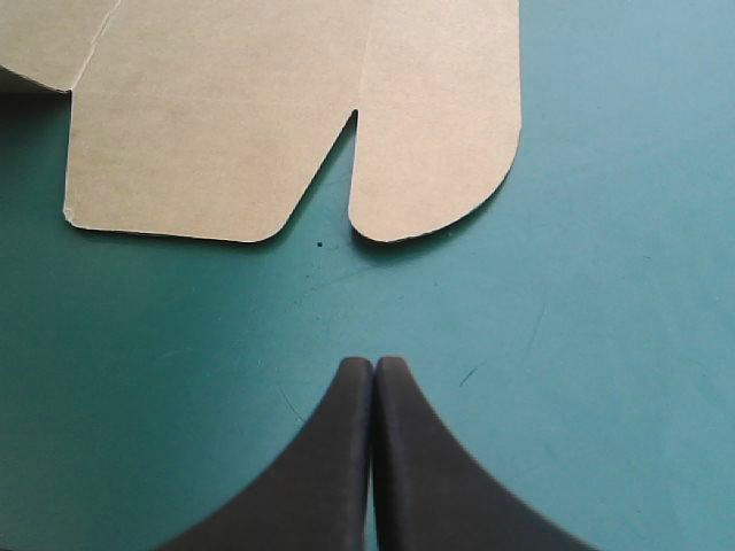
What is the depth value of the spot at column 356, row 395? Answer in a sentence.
The depth of the spot at column 356, row 395 is 9.9 centimeters.
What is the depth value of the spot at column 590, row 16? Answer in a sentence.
The depth of the spot at column 590, row 16 is 29.3 centimeters.
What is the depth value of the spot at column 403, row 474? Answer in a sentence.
The depth of the spot at column 403, row 474 is 7.6 centimeters.
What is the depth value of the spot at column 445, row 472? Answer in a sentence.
The depth of the spot at column 445, row 472 is 7.7 centimeters.
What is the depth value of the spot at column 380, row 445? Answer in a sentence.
The depth of the spot at column 380, row 445 is 9.2 centimeters.
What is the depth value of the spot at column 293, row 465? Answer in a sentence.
The depth of the spot at column 293, row 465 is 7.8 centimeters.
